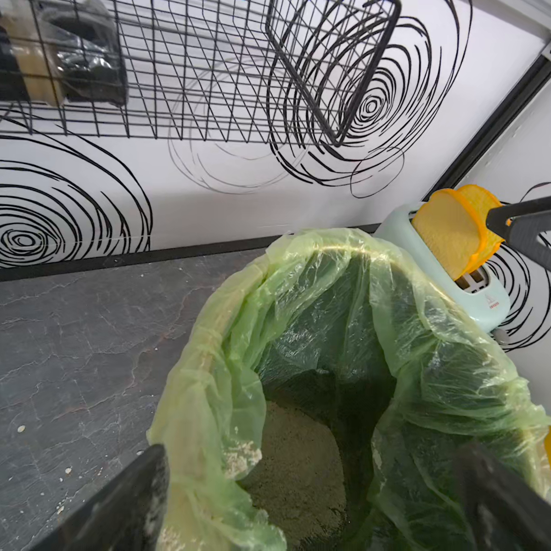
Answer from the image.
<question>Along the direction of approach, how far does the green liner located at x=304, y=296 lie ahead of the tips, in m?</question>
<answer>roughly 0.145 metres</answer>
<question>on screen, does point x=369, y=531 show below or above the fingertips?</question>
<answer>below</answer>
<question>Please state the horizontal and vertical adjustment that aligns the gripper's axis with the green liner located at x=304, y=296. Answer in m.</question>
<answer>left: 0.006 metres, down: 0.031 metres</answer>
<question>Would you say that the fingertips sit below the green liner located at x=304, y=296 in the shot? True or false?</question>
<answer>true</answer>
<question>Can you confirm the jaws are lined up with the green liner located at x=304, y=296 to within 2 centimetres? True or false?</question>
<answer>false</answer>
